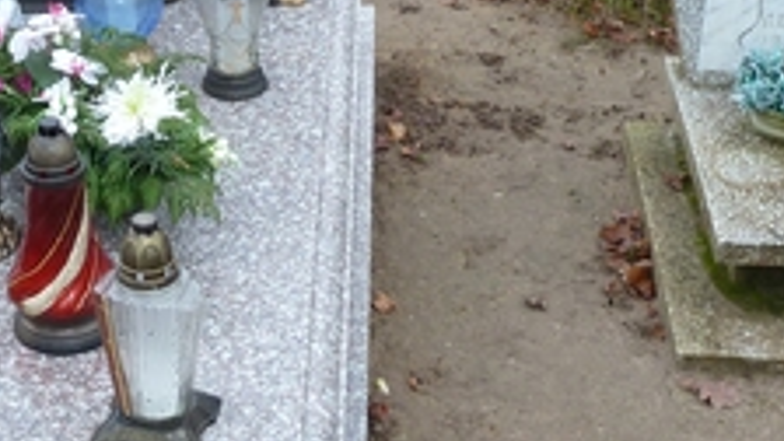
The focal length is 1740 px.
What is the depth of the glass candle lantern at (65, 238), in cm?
234.6
